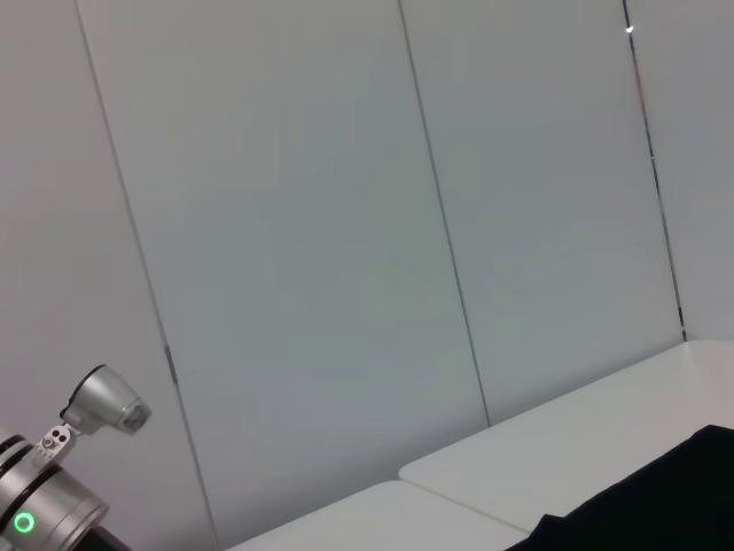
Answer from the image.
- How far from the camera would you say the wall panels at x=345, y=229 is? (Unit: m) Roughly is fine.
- It's 0.89 metres away.
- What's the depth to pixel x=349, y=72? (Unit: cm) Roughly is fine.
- Looks like 89 centimetres.
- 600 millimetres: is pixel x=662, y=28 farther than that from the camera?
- Yes
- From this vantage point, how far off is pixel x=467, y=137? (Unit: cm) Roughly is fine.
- 97 centimetres, roughly.
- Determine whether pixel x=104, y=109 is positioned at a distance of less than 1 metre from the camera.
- Yes
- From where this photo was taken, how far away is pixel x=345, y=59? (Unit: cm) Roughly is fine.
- That's 89 centimetres.
